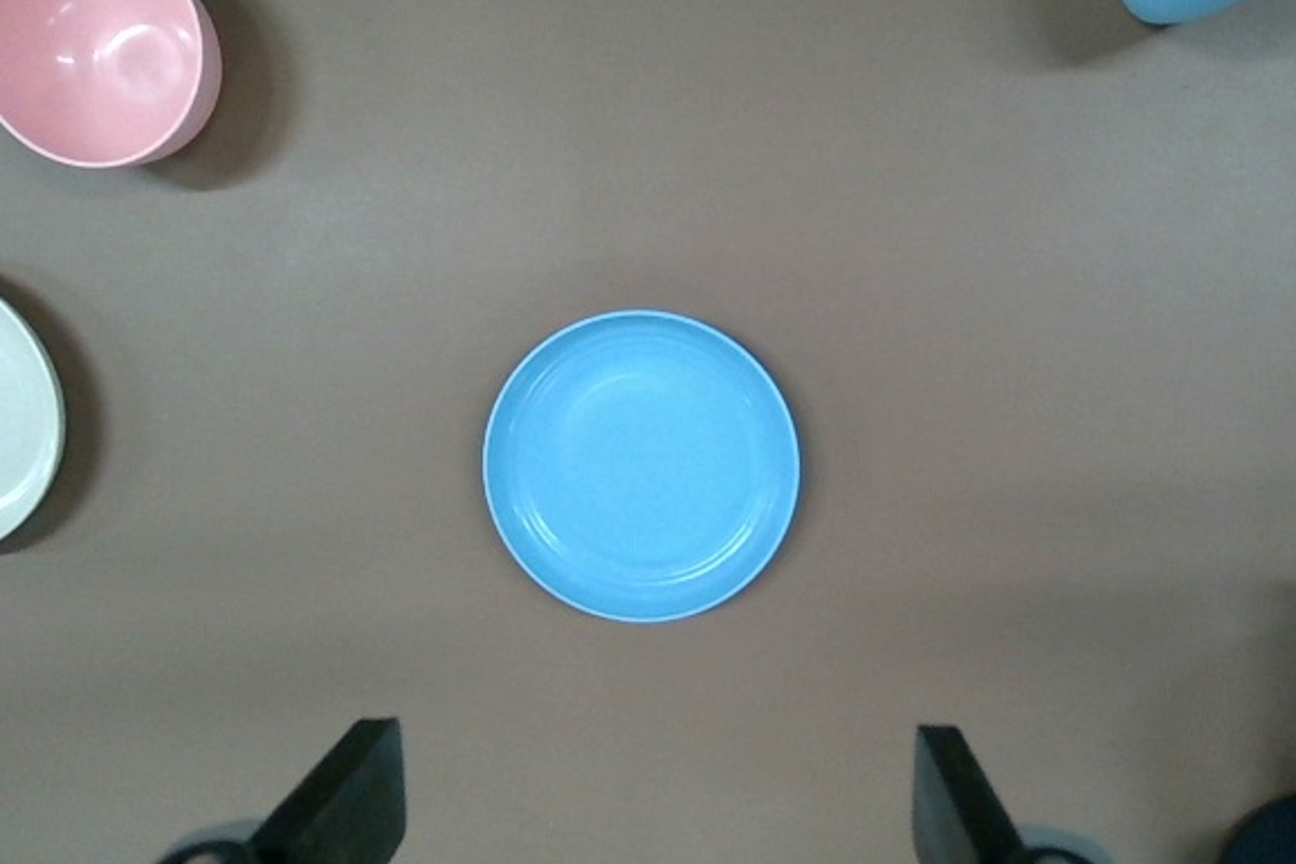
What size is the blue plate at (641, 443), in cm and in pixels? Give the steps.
Physical size ≈ 20.1 cm
Edges: (484, 466), (798, 466)
Apparent size = 798 − 484 = 314 px
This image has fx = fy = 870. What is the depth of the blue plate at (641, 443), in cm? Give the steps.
Depth = focal length × physical size ÷ apparent size = 870 × 20.1 ÷ 314 = 55.7 cm
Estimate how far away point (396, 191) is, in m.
0.55
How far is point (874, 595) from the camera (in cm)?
58.1
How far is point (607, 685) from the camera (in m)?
0.59
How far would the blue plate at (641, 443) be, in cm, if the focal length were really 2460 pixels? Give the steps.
Depth = focal length × physical size ÷ apparent size = 2460 × 20.1 ÷ 314 = 157.5 cm
